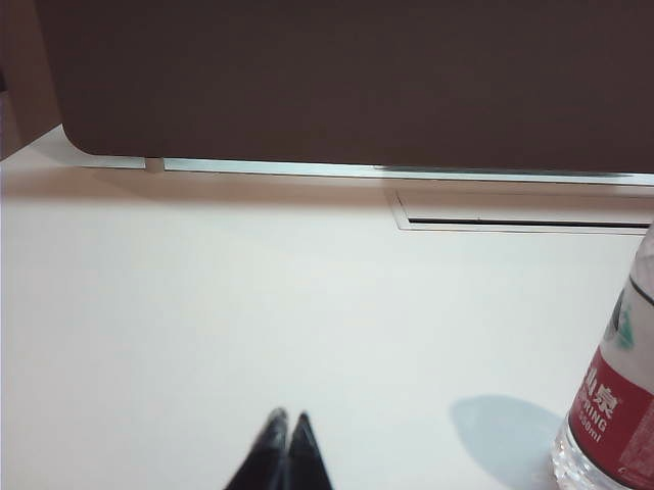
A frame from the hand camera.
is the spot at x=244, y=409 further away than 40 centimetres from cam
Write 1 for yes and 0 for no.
0
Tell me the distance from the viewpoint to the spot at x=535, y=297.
around 41.4 centimetres
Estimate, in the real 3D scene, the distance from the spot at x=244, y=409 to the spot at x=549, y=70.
around 53.6 centimetres
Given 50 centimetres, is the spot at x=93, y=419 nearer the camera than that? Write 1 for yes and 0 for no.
1
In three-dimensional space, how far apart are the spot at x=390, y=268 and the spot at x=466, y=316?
around 8.9 centimetres
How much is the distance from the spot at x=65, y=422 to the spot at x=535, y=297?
around 36.9 centimetres
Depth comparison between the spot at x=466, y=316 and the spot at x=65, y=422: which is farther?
the spot at x=466, y=316
